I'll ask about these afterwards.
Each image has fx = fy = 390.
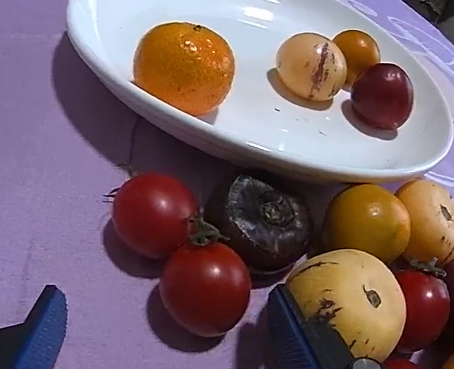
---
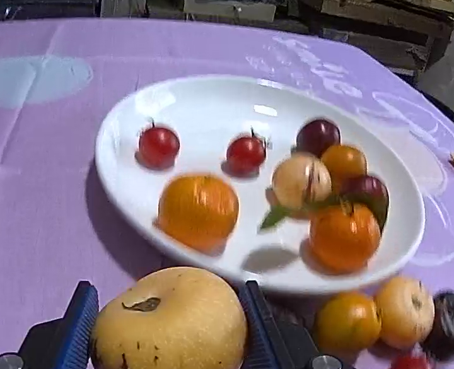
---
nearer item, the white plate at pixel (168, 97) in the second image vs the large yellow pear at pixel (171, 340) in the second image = the large yellow pear
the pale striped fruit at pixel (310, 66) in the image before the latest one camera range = 21.1 centimetres
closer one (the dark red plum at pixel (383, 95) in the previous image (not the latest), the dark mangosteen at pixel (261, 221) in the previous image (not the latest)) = the dark mangosteen
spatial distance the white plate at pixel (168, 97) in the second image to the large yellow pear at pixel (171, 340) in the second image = 28.3 centimetres
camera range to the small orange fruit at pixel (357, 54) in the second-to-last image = 23.9 centimetres
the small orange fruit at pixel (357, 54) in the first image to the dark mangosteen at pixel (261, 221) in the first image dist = 15.9 centimetres
